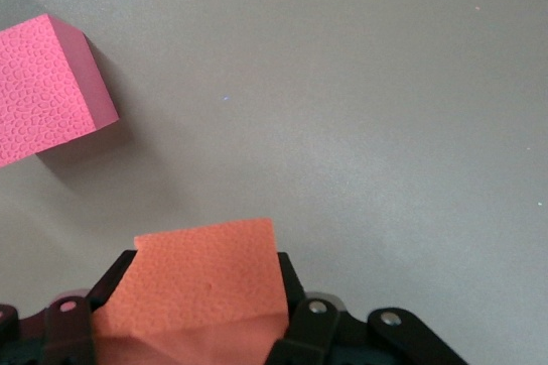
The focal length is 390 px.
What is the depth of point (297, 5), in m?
0.25
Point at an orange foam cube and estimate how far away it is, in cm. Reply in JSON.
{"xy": [200, 277], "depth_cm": 12.0}
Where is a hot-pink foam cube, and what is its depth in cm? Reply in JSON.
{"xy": [19, 92], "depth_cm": 18.6}
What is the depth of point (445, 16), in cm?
26.1
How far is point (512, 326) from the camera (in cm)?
29.4
